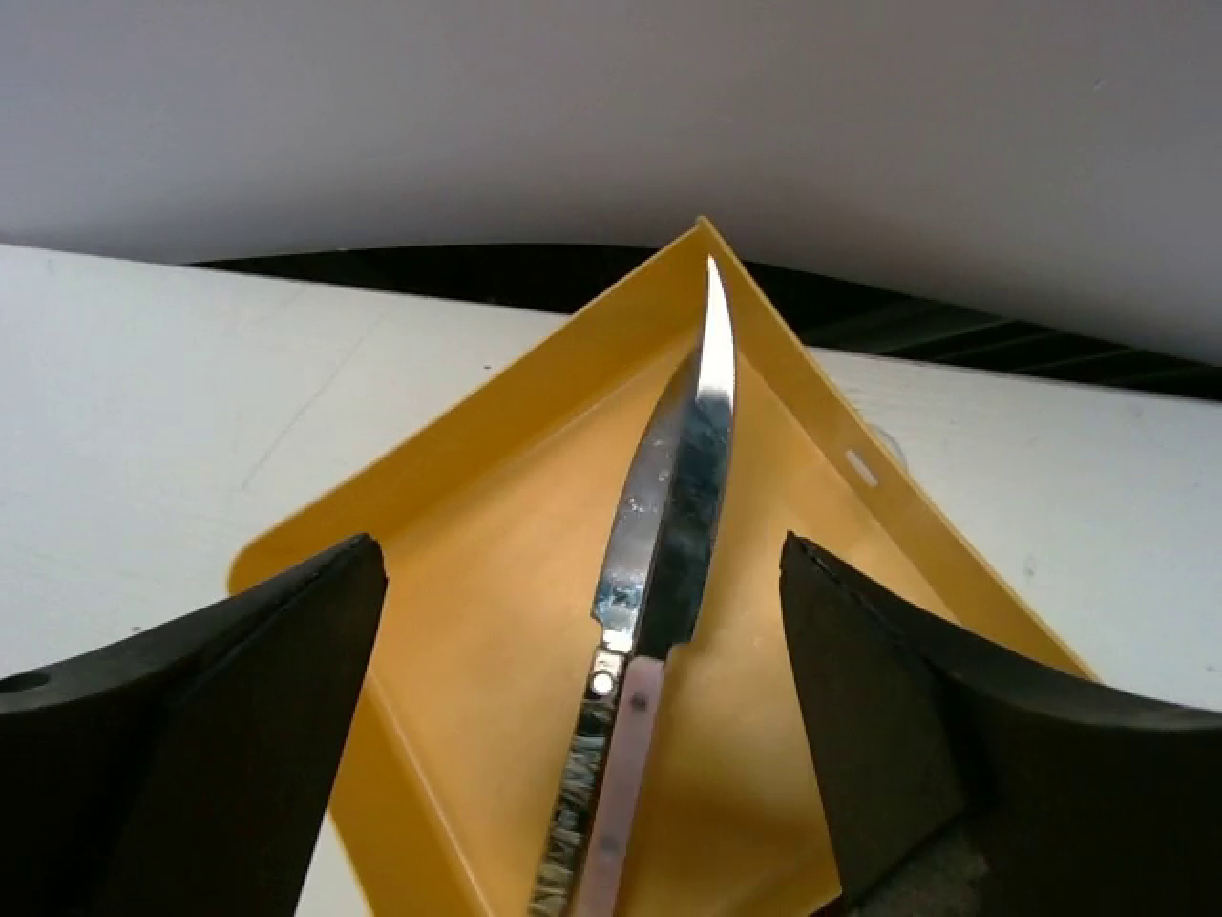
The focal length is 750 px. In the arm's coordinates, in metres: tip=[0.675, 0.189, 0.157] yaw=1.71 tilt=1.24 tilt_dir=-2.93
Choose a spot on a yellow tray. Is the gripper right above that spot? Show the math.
Yellow tray: at (478, 537)
Spot straight below the gripper: (671, 635)
Gap right in the image ≈ -0.075 m
Gap up in the image ≈ 0.039 m
Image right, in the arm's axes = (cos(yaw), sin(yaw)) = (cos(1.71), sin(1.71)) = (-0.139, 0.990)
Image up, in the arm's axes = (-sin(yaw), cos(yaw)) = (-0.990, -0.139)
Move = gap right × image right + gap up × image up = -0.075 × (-0.139, 0.990) + 0.039 × (-0.990, -0.139) = (-0.028, -0.080) m
Goal = tip + move = (0.675, 0.189) + (-0.028, -0.080) = (0.647, 0.109) m
Distance to move = √((-0.028)² + (-0.080)²) = 0.085 m
Lined up (within 0.02 m)? 0.085 ≥ 0.02, so no
